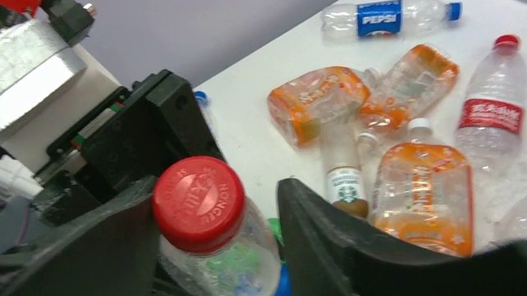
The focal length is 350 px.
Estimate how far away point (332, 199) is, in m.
0.47
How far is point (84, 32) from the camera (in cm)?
13.3
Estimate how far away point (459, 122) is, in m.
0.48
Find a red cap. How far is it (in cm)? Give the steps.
Position in the image: (198, 199)
Endpoints: (198, 156), (198, 253)
Span in pixels = 253 − 156 = 97 px
True span ≈ 3.1 cm
Distance from the camera = focal length × true span ÷ span in pixels = 350 × 3.1 ÷ 97 = 11.2 cm
